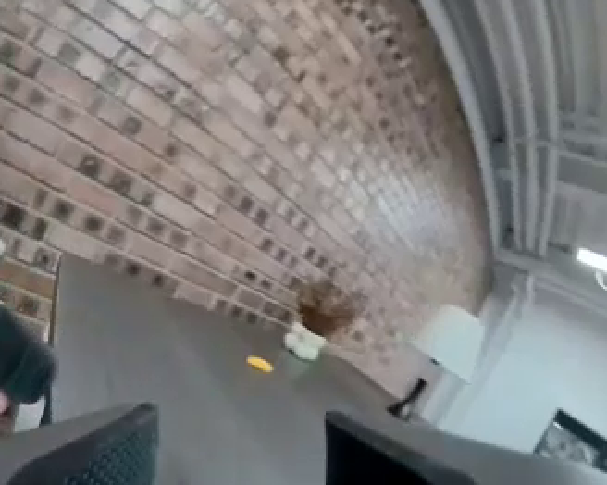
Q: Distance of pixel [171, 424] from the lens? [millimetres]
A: 202 mm
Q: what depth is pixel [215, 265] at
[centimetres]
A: 76.6 cm
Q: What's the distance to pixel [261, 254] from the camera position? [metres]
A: 0.867 m
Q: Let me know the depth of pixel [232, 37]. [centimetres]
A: 63.6 cm
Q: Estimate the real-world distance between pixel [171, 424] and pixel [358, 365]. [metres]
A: 1.510 m
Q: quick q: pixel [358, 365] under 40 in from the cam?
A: no
